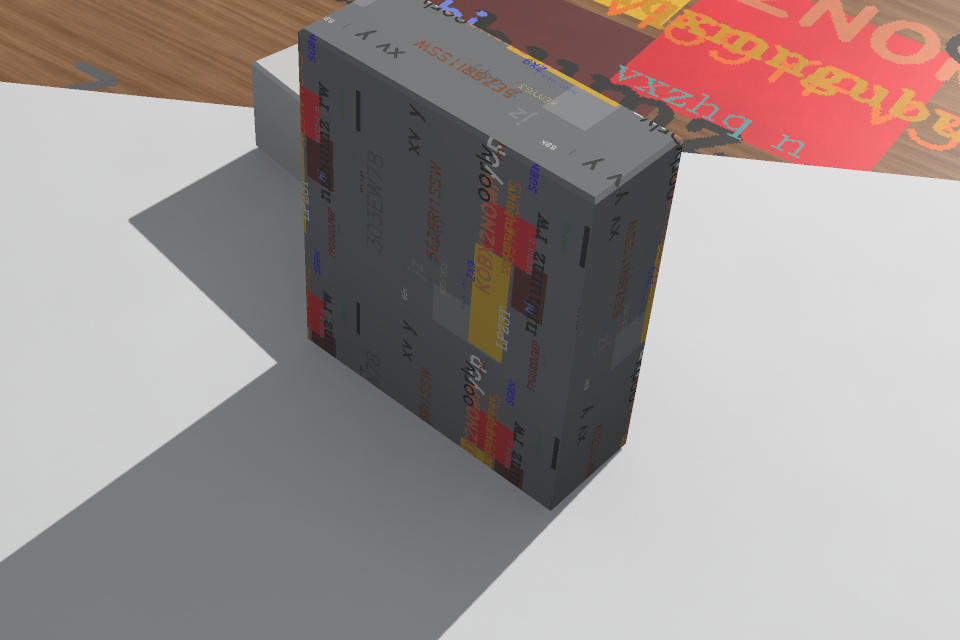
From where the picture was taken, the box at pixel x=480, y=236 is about 27.6 cm away.
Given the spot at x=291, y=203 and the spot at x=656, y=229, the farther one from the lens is the spot at x=291, y=203.
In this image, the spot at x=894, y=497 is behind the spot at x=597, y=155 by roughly 5.8 cm.
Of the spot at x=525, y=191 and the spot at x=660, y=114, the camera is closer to the spot at x=525, y=191.
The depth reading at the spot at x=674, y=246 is 37.0 cm.
